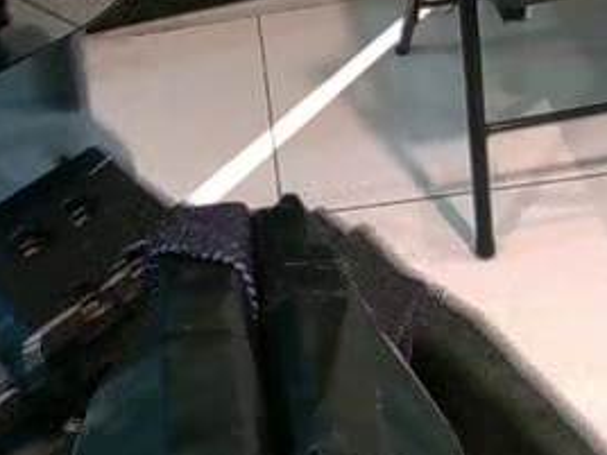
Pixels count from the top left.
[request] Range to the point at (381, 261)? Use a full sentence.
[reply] The range from the camera to the point at (381, 261) is 12.6 cm.
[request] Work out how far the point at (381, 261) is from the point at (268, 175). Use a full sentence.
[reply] The point at (268, 175) lies at a distance from the point at (381, 261) of about 117.3 cm.
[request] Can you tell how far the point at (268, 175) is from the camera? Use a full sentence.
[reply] The depth of the point at (268, 175) is 129.5 cm.
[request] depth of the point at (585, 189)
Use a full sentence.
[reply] The depth at the point at (585, 189) is 120.7 cm.
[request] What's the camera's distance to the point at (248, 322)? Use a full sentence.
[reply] The camera sees the point at (248, 322) at a depth of 8.1 cm.
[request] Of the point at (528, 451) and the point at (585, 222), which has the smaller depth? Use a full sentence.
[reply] Between the point at (528, 451) and the point at (585, 222), the one more in the foreground is the point at (528, 451).
